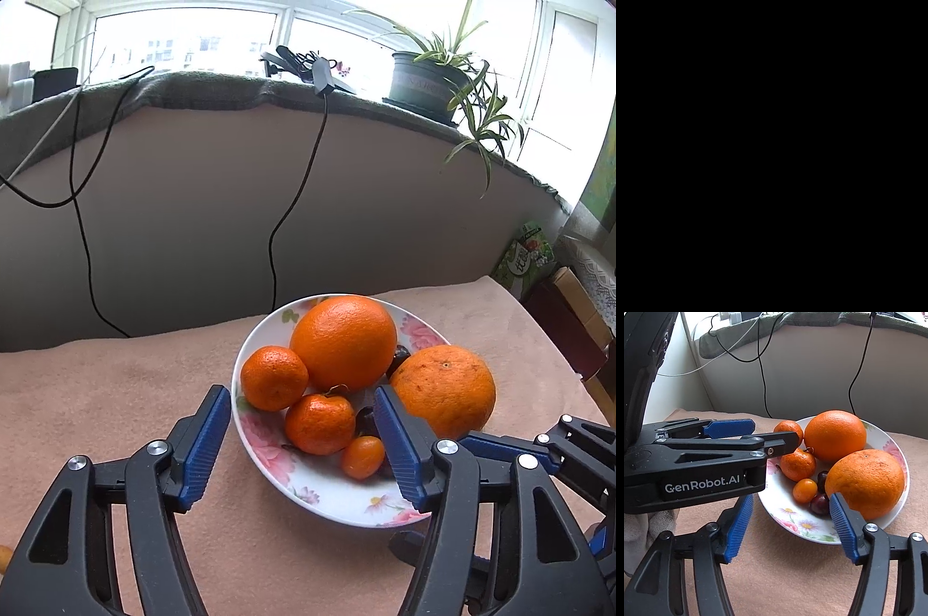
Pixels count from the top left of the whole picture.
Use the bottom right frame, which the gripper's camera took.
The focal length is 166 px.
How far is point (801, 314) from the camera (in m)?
0.257
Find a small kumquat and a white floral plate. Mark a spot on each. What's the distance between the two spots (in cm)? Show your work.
Small kumquat: at (805, 490), depth ≈ 16.4 cm
White floral plate: at (805, 529), depth ≈ 13.5 cm
Difference across the image ≈ 2.9 cm
Depth difference = 16.4 − 13.5 = 2.9 cm
Total distance = √(difference across the image² + depth difference²) = √(2.9² + 2.9²) = 4.1 cm
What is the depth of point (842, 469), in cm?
13.4
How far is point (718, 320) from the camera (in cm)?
39.5
